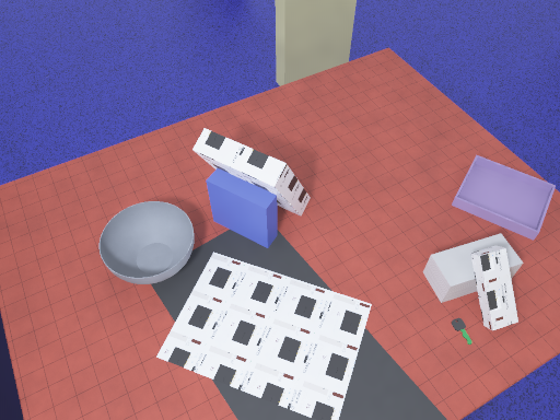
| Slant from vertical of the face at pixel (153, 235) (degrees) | 57 |
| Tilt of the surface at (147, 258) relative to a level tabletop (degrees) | 0 |
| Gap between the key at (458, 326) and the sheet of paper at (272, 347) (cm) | 13.2 |
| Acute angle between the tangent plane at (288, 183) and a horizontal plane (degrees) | 90 |
